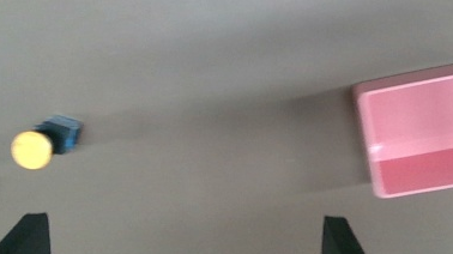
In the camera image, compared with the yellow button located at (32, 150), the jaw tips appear lower.
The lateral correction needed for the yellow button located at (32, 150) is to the left.
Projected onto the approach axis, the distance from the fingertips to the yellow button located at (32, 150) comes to 29.3cm.
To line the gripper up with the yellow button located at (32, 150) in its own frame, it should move 17.4cm left and 6.5cm down.
